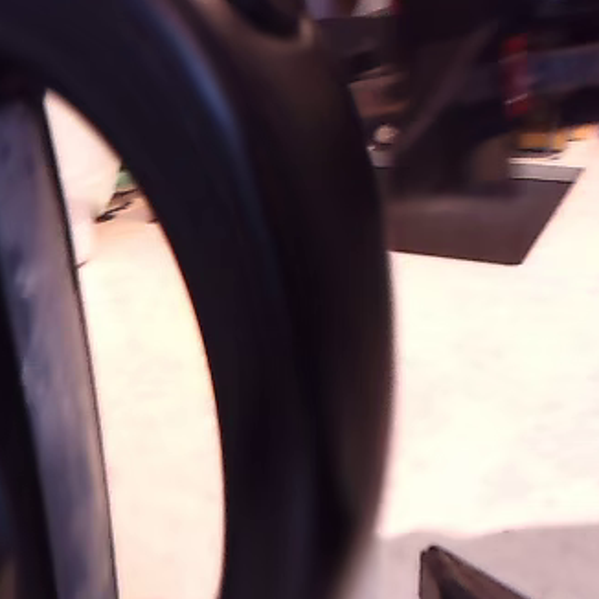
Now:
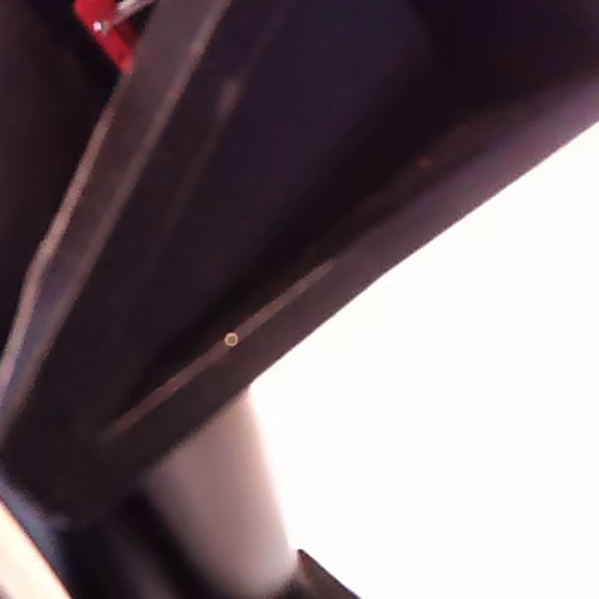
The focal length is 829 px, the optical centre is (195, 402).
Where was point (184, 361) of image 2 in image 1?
moved
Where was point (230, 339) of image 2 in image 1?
moved
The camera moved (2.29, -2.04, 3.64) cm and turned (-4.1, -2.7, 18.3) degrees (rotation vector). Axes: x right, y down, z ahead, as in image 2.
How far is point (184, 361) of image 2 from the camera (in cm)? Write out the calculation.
Same point in image 1: it moved, so can't triangulate
Depth ≈ 6.8 cm
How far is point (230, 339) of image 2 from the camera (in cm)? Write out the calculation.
Same point in image 1: it moved, so can't triangulate
Depth ≈ 6.7 cm
